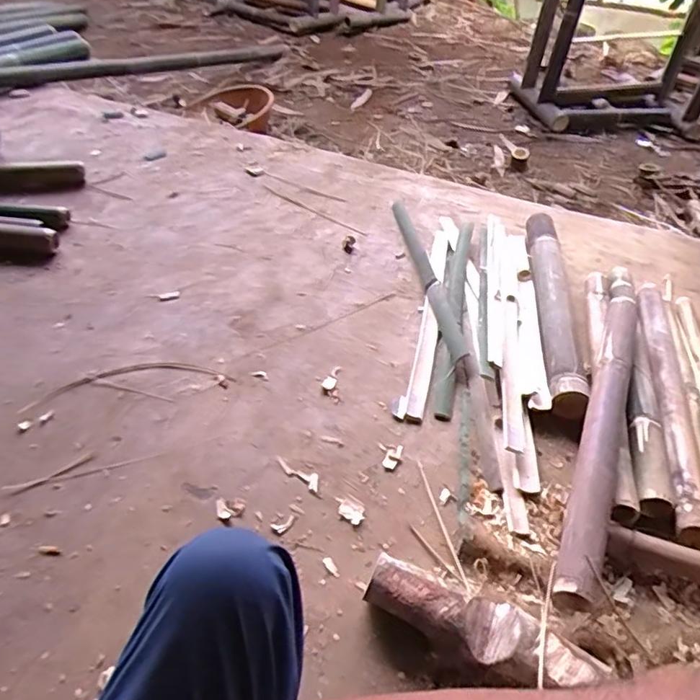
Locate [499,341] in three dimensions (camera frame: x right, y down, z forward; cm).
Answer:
(28.9, -1.7, 109.5)

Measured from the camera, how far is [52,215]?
4.144ft

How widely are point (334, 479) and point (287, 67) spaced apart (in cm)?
228.7

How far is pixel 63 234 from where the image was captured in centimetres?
125.1

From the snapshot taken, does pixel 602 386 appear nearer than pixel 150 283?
Yes

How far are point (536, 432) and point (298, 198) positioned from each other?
886 mm

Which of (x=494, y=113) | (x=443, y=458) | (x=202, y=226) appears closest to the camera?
(x=443, y=458)

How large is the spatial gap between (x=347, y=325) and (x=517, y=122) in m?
1.716

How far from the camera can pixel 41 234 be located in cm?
120.3

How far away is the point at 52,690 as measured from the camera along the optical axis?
681 mm

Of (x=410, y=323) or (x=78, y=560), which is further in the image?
(x=410, y=323)

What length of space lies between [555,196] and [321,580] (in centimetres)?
176.5

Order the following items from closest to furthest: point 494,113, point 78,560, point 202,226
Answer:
point 78,560, point 202,226, point 494,113

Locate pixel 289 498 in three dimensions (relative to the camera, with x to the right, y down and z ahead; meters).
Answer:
(-0.095, 0.234, 0.889)

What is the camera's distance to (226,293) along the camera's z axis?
1.241 m

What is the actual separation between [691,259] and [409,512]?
1.120 metres

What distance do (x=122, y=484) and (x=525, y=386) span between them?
2.292 ft

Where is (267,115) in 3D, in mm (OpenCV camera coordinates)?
(-312, -891, 2157)

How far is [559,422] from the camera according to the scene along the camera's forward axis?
3.350 feet

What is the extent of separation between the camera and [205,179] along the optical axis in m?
1.522

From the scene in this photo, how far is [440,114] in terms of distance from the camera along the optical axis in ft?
8.226

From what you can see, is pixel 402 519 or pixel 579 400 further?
pixel 579 400

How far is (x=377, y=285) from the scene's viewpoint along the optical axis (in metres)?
1.292
